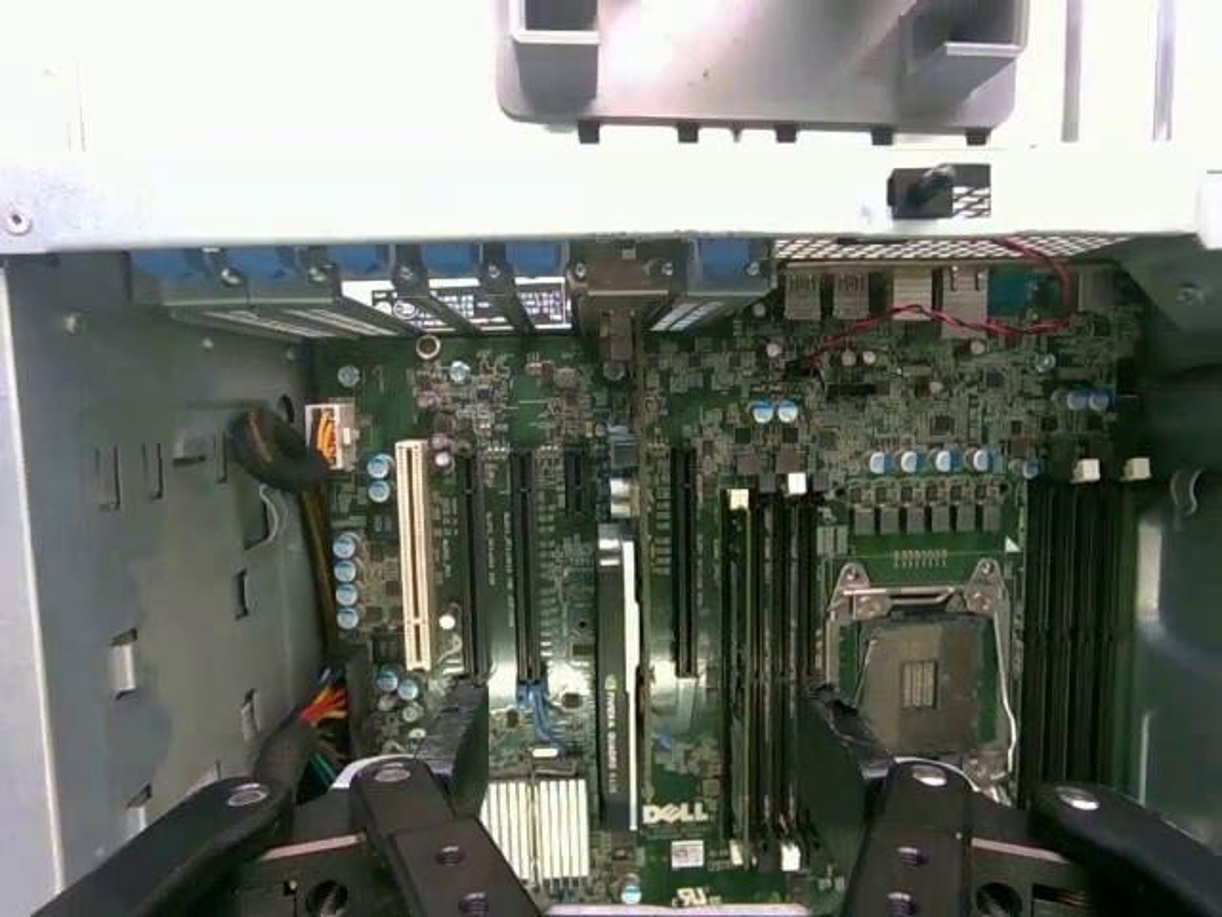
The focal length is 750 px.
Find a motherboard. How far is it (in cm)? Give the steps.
Pixel: (676, 526)
Opposite edges: (337, 593), (1028, 585)
Span in pixels = √((1028 − 337)² + (593 − 585)²) = 691 px
Real span ≈ 27.4 cm
Distance = focal length × real span ÷ span in pixels = 750 × 27.4 ÷ 691 = 29.7 cm
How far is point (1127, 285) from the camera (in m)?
0.293
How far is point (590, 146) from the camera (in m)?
0.134
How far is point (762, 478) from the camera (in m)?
0.277
